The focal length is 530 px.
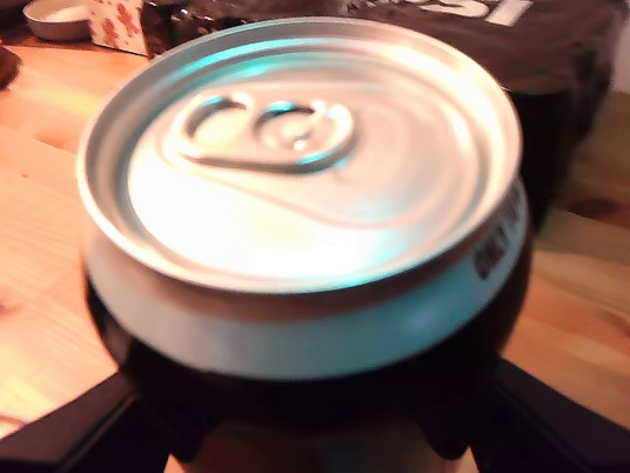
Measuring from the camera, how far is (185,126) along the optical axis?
8.7 centimetres

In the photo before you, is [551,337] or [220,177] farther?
[551,337]

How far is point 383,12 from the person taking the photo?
0.442 meters

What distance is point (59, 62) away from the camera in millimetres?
658

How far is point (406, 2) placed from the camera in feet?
1.525

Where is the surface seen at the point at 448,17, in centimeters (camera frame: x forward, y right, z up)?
(42.9, 10.7, 17.5)

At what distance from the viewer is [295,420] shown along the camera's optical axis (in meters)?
0.066

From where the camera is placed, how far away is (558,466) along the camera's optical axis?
0.277 ft

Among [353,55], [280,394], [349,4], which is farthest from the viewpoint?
[349,4]

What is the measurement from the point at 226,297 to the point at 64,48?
2.429 feet

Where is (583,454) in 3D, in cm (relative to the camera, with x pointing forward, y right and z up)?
(7.9, 4.0, -3.2)

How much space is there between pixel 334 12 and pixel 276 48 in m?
0.375

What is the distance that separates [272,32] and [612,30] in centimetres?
42.4

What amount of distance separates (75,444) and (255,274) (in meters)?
0.042

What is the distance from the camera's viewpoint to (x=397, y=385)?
2.73 inches

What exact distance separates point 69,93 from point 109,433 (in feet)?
1.955

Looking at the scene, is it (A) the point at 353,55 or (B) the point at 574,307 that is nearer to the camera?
(A) the point at 353,55

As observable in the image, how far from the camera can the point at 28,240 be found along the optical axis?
0.418m

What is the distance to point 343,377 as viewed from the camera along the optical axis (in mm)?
65

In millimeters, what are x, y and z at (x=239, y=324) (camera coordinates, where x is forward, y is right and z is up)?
(65, -9, -11)

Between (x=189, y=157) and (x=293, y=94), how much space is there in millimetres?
22

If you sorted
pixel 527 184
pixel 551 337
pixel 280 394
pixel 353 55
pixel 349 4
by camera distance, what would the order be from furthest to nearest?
pixel 349 4 > pixel 527 184 > pixel 551 337 > pixel 353 55 > pixel 280 394

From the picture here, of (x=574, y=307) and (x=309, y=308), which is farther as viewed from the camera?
(x=574, y=307)
